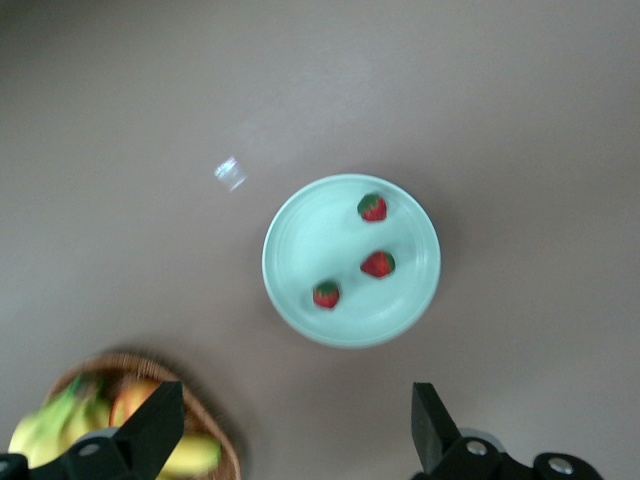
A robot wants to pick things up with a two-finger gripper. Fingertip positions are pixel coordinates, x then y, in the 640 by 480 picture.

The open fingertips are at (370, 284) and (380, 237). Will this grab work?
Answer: Yes

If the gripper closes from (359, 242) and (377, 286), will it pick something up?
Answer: Yes

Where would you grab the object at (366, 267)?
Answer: [[369, 242], [382, 281]]

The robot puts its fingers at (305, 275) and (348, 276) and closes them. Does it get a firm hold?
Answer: No

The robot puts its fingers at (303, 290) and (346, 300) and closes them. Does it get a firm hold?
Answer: Yes

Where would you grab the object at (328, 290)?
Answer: [[304, 290], [347, 293]]

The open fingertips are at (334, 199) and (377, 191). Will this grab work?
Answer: No

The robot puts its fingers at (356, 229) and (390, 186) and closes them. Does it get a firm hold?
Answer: No

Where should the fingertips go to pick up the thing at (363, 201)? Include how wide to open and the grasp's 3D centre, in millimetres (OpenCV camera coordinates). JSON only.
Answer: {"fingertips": [[350, 202], [394, 217]], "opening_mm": 52, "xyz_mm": [55, -38, 432]}

